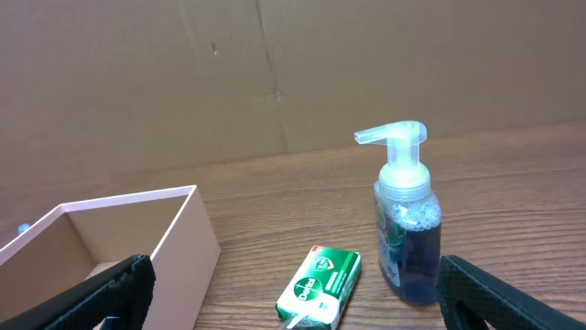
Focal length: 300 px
1. Which direction, right or left, do you sweep the bottle @ <407, 204> to get it farther from the gripper, as the camera sees it?
A: left
B: right
B: right
2. Suppose the photo fades out column by column, beginning on the left. Is the bottle @ <407, 204> gone before the middle of the picture?
A: no
B: yes
A: no
